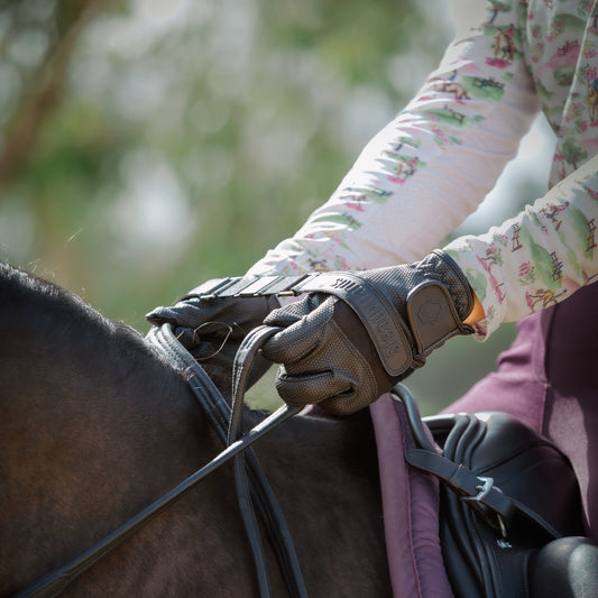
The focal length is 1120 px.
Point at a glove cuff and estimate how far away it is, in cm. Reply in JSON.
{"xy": [450, 281], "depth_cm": 79.6}
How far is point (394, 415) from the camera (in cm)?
83.7
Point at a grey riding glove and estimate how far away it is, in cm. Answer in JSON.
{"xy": [367, 332], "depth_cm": 75.3}
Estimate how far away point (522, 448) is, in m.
0.887
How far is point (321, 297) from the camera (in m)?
0.774
